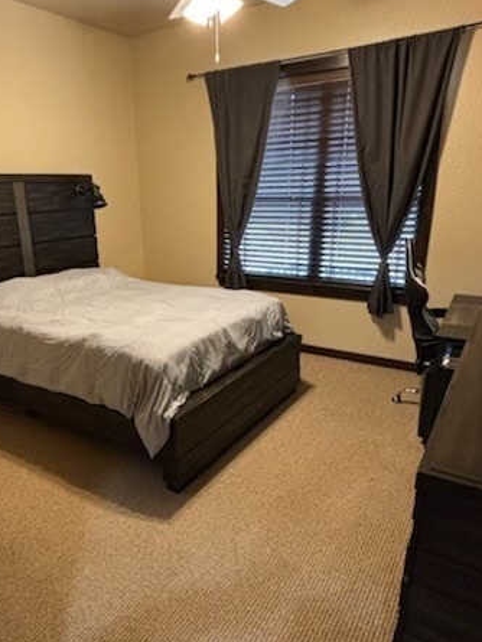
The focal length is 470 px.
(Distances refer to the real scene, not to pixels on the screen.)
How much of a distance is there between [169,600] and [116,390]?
3.03 feet

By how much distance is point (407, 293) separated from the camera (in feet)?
9.09

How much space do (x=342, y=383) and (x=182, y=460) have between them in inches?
66.4

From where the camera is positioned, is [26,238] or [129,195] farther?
[129,195]

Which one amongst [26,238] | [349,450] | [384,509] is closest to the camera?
[384,509]

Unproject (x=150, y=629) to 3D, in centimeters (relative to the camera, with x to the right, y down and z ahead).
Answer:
(-30, 102, 149)

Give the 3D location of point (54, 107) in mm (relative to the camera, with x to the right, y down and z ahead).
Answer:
(-1495, -1689, 3598)

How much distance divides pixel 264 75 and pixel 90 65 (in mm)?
1475

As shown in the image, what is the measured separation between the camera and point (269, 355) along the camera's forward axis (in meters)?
2.84

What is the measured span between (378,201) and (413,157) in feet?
1.12

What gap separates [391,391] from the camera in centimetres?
336

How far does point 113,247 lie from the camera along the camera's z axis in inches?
169

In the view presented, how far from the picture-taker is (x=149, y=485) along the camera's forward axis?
7.27ft

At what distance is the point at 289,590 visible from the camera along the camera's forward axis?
1678mm

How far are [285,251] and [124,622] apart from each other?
10.1 feet

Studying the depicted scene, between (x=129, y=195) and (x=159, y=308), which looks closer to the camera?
(x=159, y=308)

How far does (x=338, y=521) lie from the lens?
2045 mm

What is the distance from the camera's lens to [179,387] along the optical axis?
2138mm

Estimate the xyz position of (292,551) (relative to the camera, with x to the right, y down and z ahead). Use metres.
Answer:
(0.19, 0.92, 1.86)

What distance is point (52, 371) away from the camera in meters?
2.35

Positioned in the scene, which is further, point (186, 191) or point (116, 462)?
point (186, 191)

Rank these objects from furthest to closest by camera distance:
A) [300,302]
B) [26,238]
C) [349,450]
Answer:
[300,302]
[26,238]
[349,450]

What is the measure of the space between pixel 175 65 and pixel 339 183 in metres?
1.78
